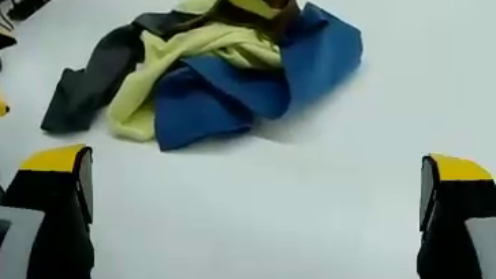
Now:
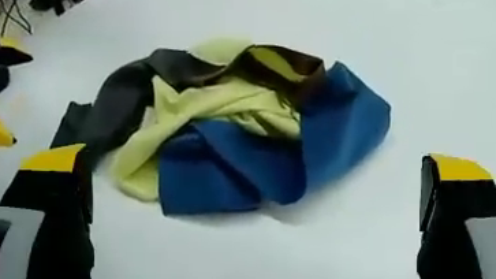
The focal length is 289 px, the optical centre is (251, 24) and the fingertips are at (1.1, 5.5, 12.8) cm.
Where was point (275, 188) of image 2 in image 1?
[263, 106]
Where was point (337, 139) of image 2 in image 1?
[316, 63]
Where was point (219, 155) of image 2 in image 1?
[209, 82]
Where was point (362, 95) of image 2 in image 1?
[333, 24]
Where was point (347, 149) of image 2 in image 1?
[326, 72]
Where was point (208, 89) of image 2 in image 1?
[193, 31]
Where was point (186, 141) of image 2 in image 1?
[178, 75]
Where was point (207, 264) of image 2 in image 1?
[206, 190]
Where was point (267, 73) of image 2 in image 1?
[244, 14]
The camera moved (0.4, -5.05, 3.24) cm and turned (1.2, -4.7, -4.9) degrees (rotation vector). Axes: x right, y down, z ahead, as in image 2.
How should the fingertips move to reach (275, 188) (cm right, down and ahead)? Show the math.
In image 1: (263, 106)
Lens distortion: too large to triangulate
Depth by eye ≈ 19.3 cm
Right of the camera ≈ 1.8 cm
Down from the camera ≈ 12.4 cm
Offset = (right, down, depth) - fingertips = (1.8, 12.4, 19.3) - (1.1, 5.5, 12.8) = (0.7, 6.9, 6.5) cm
If I closed now, would that point be between the fingertips? no
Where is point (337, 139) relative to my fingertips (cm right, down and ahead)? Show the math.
In image 1: (316, 63)
Lens distortion: too large to triangulate
Depth by eye ≈ 20.5 cm
Right of the camera ≈ 6.7 cm
Down from the camera ≈ 9.0 cm
Offset = (right, down, depth) - fingertips = (6.7, 9.0, 20.5) - (1.1, 5.5, 12.8) = (5.6, 3.5, 7.7) cm
If I closed now, would that point be between the fingertips? no
